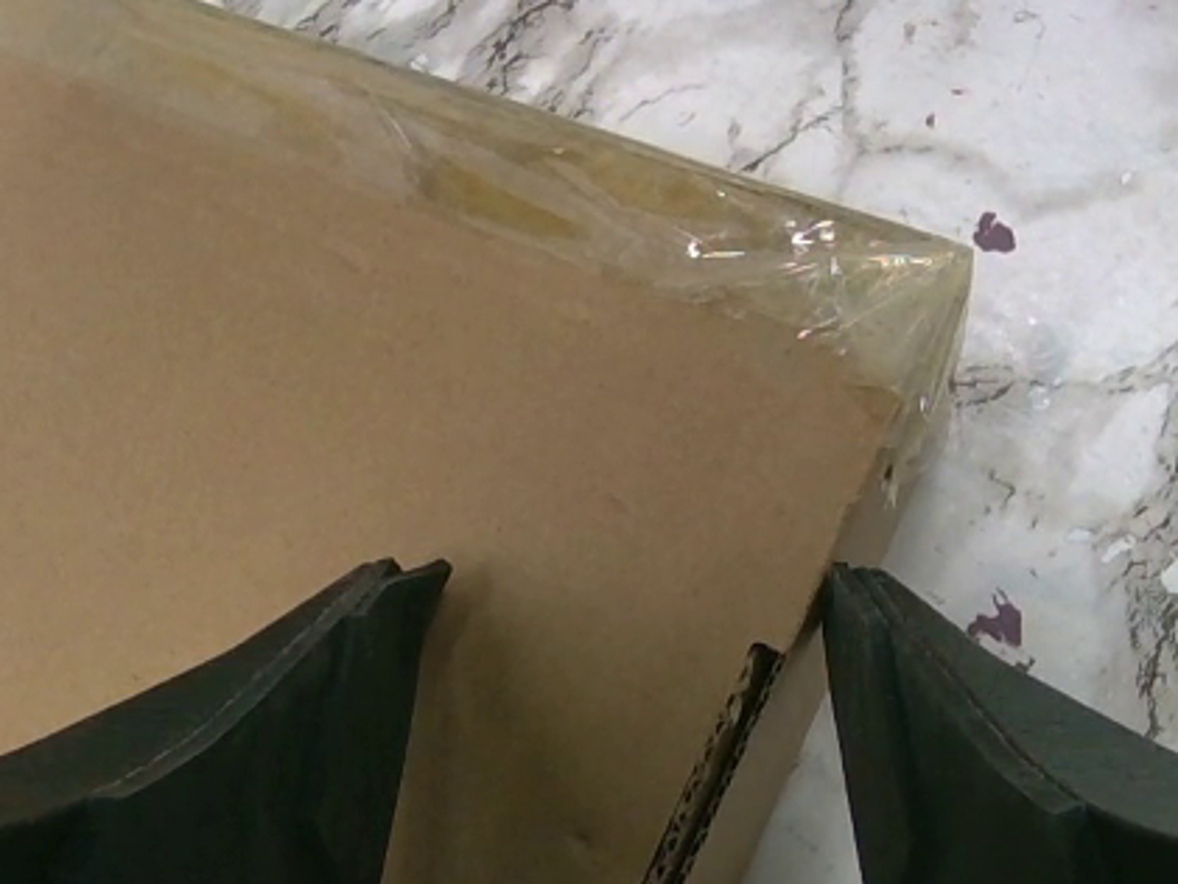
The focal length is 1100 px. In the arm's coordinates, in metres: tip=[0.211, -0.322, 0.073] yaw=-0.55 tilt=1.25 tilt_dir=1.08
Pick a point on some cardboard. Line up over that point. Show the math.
Cardboard: pixel (138, 258)
Spot straight below the gripper: (622, 594)
Offset right in the picture ~ -0.080 m
Offset up in the picture ~ 0.058 m
Picture right, in the arm's axes = (cos(yaw), sin(yaw)) = (cos(-0.55), sin(-0.55)) = (0.853, -0.523)
Picture up, in the arm's axes = (-sin(yaw), cos(yaw)) = (0.523, 0.853)
Move = offset right * picture right + offset up * picture up = -0.080 * (0.853, -0.523) + 0.058 * (0.523, 0.853) = (-0.038, 0.091) m
Goal = tip + move = (0.211, -0.322) + (-0.038, 0.091) = (0.173, -0.231) m
Distance to move = sqrt((-0.038)**2 + 0.091**2) = 0.099 m
Lined up to begin with (within 0.02 m)? 0.099 >= 0.02, so no
